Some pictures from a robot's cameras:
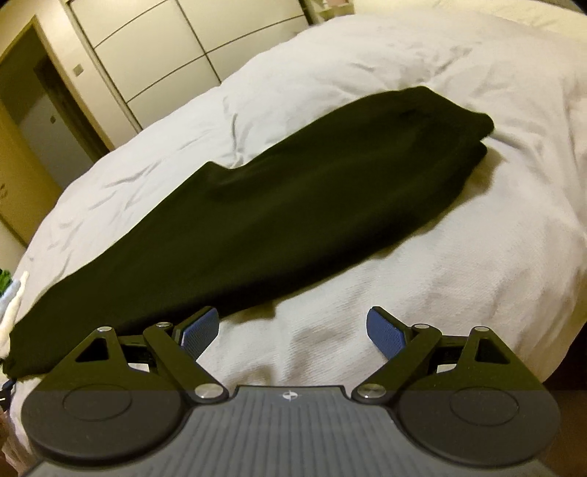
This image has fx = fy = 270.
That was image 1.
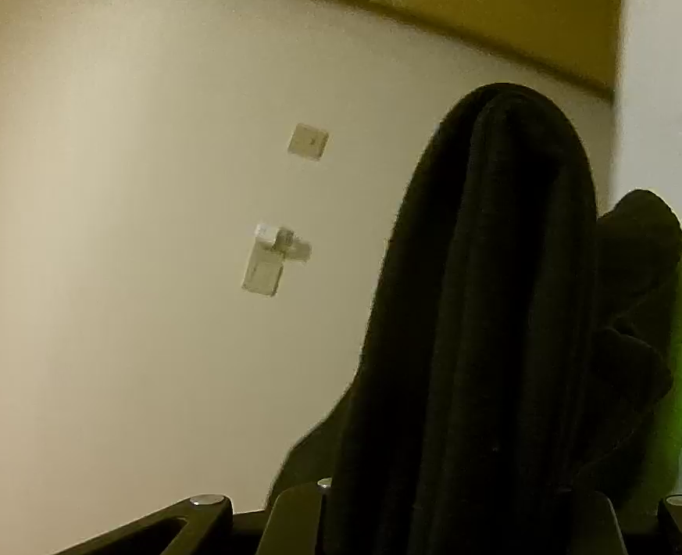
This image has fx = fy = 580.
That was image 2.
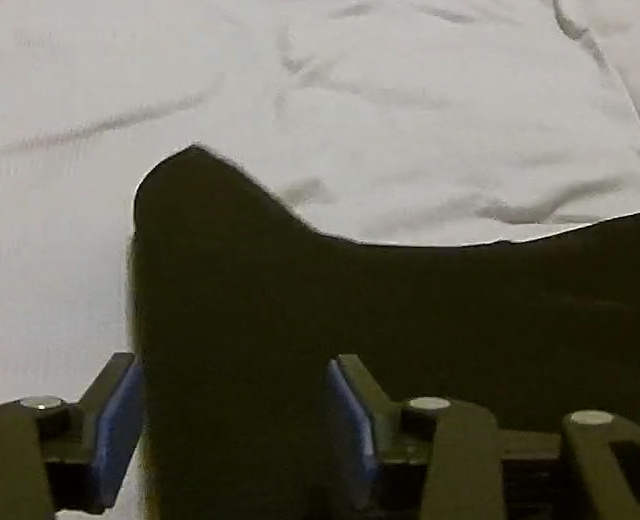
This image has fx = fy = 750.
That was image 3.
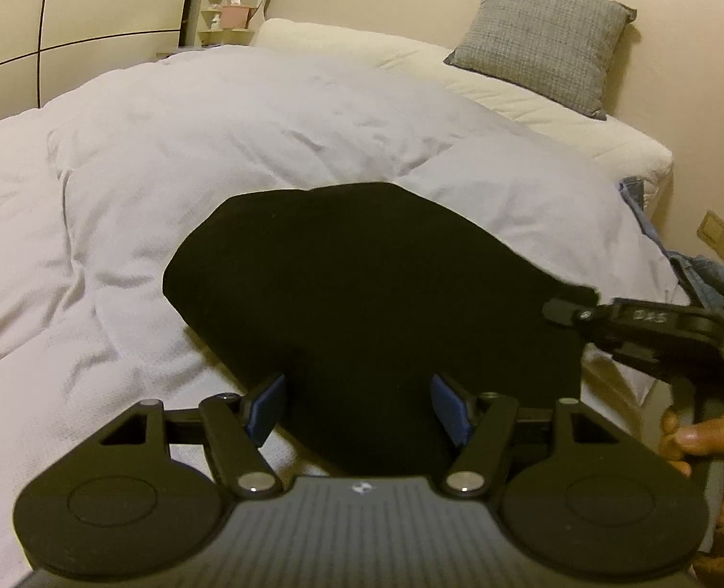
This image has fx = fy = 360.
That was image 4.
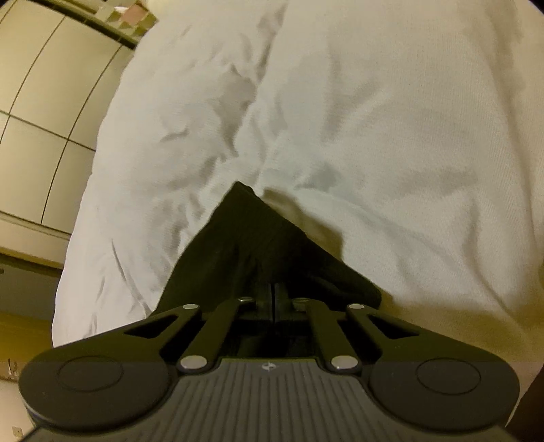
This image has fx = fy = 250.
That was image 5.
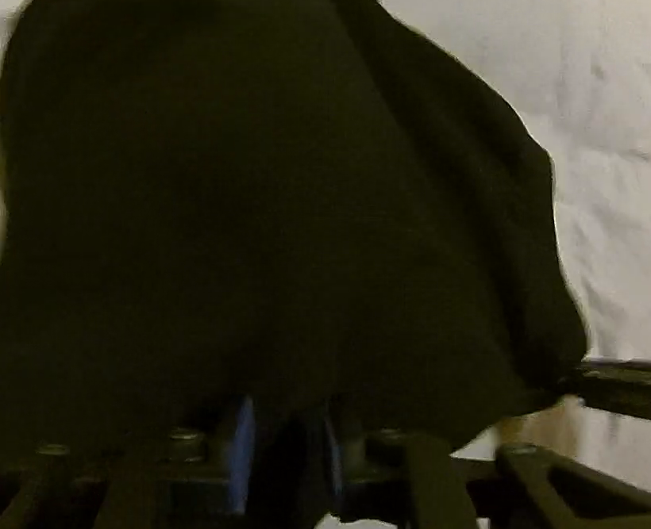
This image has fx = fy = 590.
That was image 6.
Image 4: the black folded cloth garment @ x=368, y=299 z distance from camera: 0.193 meters
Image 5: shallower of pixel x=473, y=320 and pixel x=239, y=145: pixel x=473, y=320
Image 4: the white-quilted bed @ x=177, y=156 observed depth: 0.305 meters
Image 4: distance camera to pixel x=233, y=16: 1.212 meters
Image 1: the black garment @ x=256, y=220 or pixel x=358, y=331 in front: pixel x=358, y=331
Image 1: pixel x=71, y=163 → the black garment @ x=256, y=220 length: 3.730 meters
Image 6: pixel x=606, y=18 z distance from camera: 0.399 meters
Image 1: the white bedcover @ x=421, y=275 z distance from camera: 0.160 meters
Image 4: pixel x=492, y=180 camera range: 0.385 meters
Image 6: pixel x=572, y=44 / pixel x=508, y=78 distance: 0.074 meters
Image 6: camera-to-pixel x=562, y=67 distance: 0.377 meters
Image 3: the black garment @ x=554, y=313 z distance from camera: 0.308 meters
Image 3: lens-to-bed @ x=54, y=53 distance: 0.434 meters
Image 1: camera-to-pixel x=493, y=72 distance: 0.237 meters
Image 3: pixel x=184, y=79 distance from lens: 0.448 meters
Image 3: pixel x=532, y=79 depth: 0.561 meters
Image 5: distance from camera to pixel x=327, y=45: 0.218 meters
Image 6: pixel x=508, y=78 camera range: 0.355 meters
